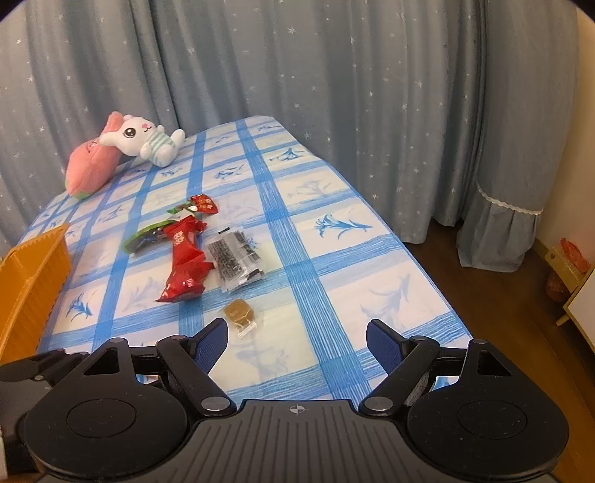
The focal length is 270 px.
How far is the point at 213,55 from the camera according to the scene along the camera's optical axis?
2.126 ft

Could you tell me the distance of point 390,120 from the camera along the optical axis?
95.7 centimetres

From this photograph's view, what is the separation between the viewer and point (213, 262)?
0.306m

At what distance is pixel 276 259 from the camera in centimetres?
29.6

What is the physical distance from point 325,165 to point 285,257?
0.215 metres

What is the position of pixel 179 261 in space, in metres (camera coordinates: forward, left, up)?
(0.303, 0.135, -0.004)

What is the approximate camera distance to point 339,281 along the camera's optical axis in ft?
0.853

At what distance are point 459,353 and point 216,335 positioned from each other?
0.094 meters

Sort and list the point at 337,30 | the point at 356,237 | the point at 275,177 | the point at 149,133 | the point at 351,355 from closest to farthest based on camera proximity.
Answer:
the point at 351,355 → the point at 356,237 → the point at 275,177 → the point at 149,133 → the point at 337,30

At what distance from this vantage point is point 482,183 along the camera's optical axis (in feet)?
3.302

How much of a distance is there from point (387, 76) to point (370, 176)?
17.65 inches

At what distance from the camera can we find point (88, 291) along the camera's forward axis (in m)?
0.304

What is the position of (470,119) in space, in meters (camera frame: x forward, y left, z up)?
(0.935, -0.762, 0.608)

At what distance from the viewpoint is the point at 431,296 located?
227mm

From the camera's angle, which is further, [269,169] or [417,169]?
[417,169]

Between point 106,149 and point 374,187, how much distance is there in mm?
1041

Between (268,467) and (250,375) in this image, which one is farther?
(250,375)

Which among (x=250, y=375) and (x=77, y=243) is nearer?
(x=250, y=375)

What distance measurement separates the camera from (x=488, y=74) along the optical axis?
0.724m

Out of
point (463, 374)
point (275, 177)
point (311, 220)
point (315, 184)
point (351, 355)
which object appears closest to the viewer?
point (463, 374)

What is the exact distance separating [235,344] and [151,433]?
0.621ft

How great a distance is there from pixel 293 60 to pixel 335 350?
2.812 ft

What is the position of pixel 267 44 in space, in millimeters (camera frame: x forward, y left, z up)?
(671, 91, 657)
